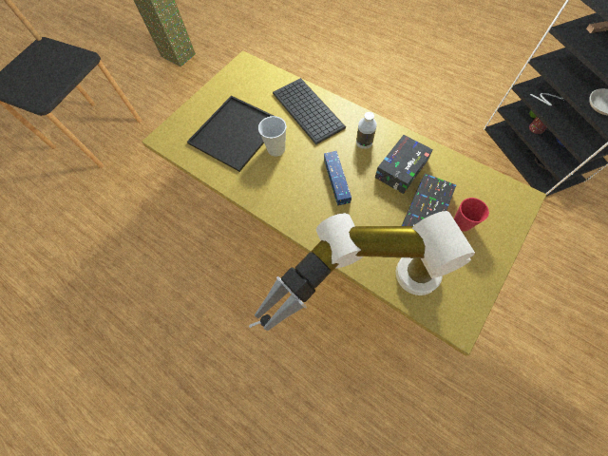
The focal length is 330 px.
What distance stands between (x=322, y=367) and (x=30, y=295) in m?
1.48

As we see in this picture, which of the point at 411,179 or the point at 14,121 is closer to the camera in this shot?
the point at 411,179

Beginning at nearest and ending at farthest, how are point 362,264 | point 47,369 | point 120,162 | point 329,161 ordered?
point 362,264, point 329,161, point 47,369, point 120,162

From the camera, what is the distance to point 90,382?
1.45 meters

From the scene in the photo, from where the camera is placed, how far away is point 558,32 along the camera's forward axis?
4.456ft

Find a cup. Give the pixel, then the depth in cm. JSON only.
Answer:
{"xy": [471, 212], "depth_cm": 98.4}

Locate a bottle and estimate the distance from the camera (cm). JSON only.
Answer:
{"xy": [366, 131], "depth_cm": 106.2}

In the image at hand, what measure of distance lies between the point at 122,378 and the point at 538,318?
187.6 cm

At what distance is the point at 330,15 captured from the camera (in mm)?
2442

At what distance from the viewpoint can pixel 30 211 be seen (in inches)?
72.37

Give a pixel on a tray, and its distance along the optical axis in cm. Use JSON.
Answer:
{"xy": [231, 133], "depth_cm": 119.4}

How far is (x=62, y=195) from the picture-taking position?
1.87m

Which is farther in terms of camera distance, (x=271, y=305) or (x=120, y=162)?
(x=120, y=162)

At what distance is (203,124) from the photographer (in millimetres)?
1205

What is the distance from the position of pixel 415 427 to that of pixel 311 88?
1406 millimetres

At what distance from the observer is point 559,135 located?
4.934 ft

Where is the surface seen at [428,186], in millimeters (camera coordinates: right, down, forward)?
(385, -127, 1009)

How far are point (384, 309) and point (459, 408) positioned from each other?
19.03 inches

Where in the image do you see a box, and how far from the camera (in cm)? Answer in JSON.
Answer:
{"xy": [403, 163], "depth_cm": 103.4}

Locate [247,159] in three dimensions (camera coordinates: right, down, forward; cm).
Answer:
(-19.5, -23.8, 113.1)

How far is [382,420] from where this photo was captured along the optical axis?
1.33m
